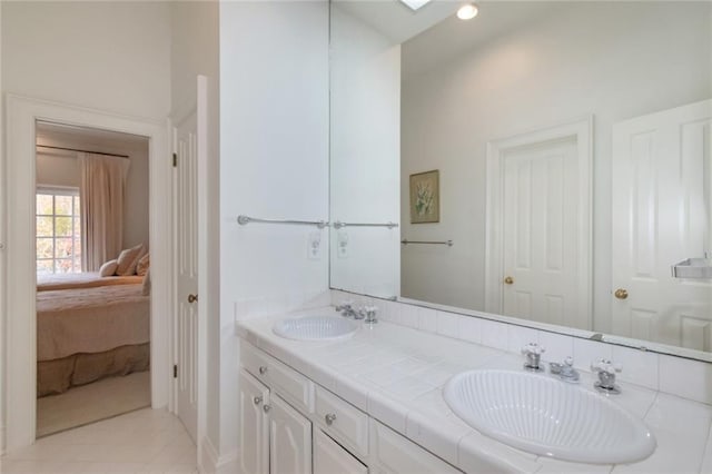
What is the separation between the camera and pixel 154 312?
222 centimetres

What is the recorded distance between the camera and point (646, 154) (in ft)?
3.00

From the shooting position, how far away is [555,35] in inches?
43.3

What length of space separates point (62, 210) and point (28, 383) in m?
4.25

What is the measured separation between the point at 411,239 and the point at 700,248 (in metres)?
0.94

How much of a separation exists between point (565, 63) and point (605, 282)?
728 mm

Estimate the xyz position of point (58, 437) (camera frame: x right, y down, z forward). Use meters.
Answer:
(-1.79, 1.21, 1.92)

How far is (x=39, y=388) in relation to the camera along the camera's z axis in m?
2.35

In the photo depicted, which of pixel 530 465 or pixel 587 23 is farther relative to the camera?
pixel 587 23

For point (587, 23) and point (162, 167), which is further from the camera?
point (162, 167)

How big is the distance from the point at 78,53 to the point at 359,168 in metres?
1.90

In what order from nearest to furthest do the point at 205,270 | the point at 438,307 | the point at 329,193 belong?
the point at 438,307, the point at 205,270, the point at 329,193

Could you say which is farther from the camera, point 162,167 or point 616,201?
point 162,167

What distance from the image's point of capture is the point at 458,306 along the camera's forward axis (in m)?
1.31

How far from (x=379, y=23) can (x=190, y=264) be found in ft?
5.76

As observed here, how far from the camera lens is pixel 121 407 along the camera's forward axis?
2254 millimetres

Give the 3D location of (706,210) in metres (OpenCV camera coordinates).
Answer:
(0.91, -0.07, 0.83)

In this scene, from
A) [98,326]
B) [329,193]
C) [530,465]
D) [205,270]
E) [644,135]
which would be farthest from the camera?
[98,326]

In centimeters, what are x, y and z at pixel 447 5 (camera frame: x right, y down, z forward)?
(40, -101, 139)

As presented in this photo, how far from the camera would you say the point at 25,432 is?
1837mm

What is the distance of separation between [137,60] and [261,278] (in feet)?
5.94

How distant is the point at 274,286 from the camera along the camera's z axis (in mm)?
1696

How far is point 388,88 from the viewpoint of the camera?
169 centimetres
